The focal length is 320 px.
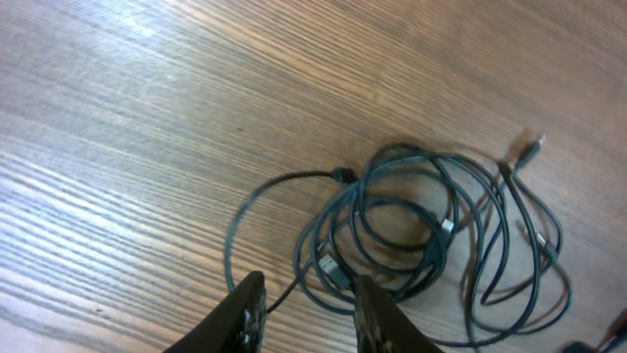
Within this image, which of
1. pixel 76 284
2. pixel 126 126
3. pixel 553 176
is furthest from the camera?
pixel 553 176

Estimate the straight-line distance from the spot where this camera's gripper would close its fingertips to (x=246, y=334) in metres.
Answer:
0.027

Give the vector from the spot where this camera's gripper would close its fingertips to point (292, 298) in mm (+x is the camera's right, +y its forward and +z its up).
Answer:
(-16, 150, -60)

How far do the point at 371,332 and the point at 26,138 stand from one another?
0.238m

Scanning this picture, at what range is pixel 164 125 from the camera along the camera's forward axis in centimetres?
20.5

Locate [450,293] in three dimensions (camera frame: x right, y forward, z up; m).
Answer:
(0.112, 0.262, -0.096)

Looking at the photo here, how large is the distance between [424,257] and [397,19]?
0.175m

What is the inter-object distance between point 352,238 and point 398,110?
0.099 meters

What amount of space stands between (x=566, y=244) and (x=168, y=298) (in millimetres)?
323

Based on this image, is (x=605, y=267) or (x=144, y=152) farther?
(x=605, y=267)

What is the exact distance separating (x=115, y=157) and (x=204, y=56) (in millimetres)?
88

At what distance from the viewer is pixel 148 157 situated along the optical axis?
8.21 inches

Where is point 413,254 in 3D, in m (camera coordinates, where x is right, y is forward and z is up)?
(0.078, 0.249, -0.060)

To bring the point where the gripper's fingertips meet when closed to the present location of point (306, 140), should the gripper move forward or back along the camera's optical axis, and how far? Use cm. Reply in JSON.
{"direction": "forward", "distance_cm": 12.3}

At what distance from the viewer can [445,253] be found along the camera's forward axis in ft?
0.826

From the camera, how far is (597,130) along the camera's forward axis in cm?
24.3

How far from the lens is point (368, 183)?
0.756ft

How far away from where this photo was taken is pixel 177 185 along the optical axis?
0.215 metres

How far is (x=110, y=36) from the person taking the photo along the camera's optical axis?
189 millimetres

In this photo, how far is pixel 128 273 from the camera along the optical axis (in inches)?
8.89

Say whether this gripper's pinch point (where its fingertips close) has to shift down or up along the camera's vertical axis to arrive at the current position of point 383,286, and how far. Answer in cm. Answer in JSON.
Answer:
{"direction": "down", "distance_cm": 5.3}

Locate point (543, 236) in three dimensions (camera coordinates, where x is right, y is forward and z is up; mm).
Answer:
(188, 259, -49)

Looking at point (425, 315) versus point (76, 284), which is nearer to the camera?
point (76, 284)

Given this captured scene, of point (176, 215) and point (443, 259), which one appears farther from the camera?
point (443, 259)

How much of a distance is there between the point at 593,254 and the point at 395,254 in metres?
0.178

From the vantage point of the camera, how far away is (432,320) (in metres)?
0.266

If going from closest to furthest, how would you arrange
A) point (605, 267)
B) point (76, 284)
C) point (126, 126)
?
point (126, 126) → point (76, 284) → point (605, 267)
